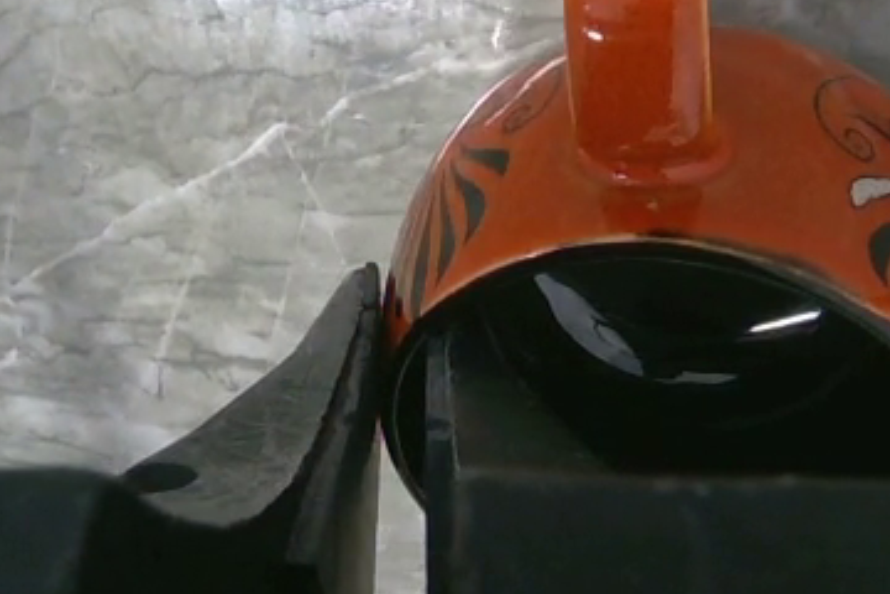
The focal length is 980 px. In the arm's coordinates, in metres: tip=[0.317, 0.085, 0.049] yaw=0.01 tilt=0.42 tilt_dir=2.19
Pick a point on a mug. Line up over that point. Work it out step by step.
Mug: at (698, 228)
Where the gripper would land: (468, 170)
Gap right in the image: about 0.040 m
Gap up in the image: about 0.035 m, ignoring height (the point only appears below the landing spot because of the viewpoint)
Image right, in the arm's axes = (cos(yaw), sin(yaw)) = (cos(0.01), sin(0.01)) = (1.000, 0.010)
Image up, in the arm's axes = (-sin(yaw), cos(yaw)) = (-0.010, 1.000)
Move = gap right * image right + gap up * image up = 0.040 * (1.000, 0.010) + 0.035 * (-0.010, 1.000) = (0.040, 0.035) m
Target = tip + move = (0.317, 0.085) + (0.040, 0.035) = (0.357, 0.120) m
Length of the move = sqrt(0.040^2 + 0.035^2) = 0.053 m
Lined up to begin with (within 0.02 m)? 0.053 >= 0.02, so no
